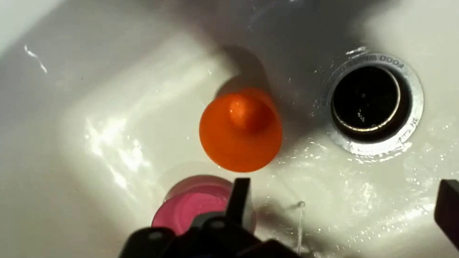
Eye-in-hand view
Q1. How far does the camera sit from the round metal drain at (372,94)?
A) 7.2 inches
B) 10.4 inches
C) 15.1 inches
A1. C) 15.1 inches

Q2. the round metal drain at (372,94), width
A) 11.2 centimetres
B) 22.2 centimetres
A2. A) 11.2 centimetres

